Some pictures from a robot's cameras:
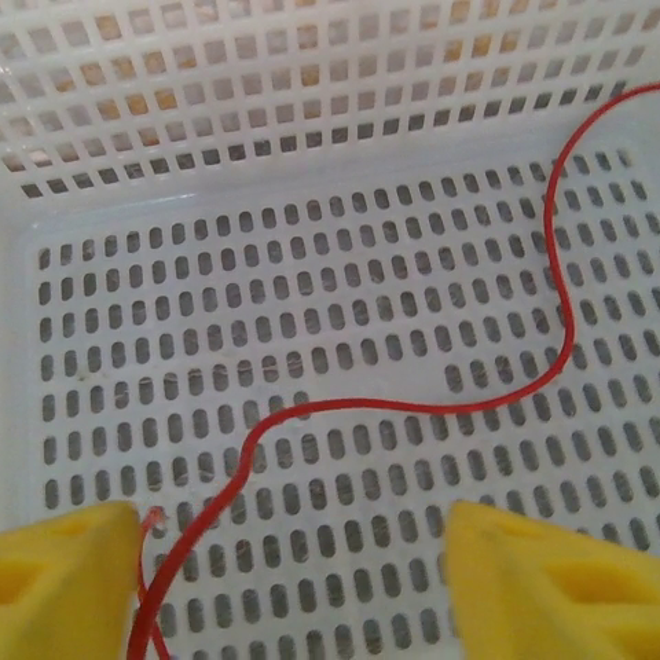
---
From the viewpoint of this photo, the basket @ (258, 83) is 194 mm away.
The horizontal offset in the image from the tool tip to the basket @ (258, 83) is 13 mm left.
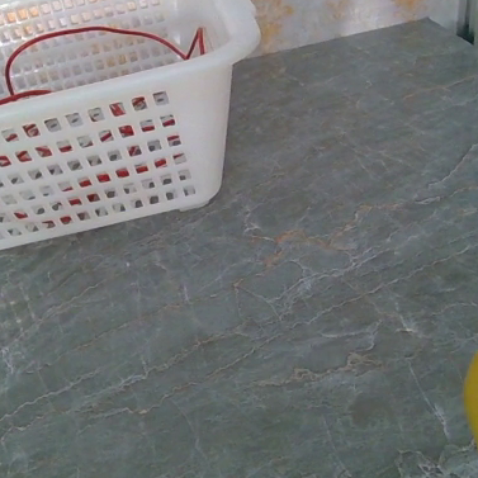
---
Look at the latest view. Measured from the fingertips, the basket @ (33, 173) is 191 mm away.
